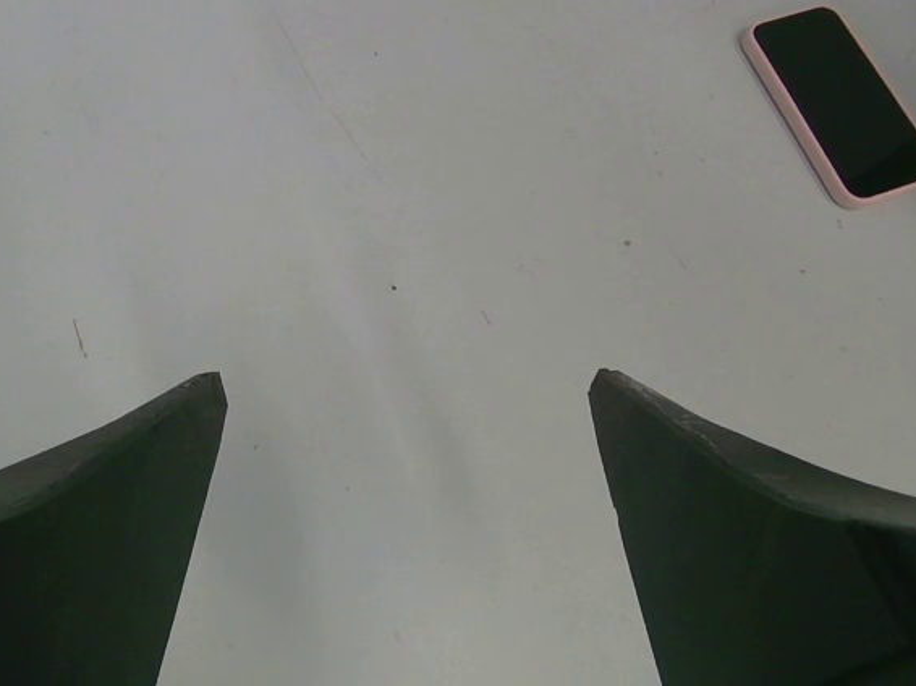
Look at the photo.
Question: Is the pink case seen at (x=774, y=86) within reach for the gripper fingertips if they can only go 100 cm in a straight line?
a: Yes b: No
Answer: a

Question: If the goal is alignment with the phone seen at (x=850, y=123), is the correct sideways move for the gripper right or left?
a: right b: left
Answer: a

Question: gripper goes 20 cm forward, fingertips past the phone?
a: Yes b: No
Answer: b

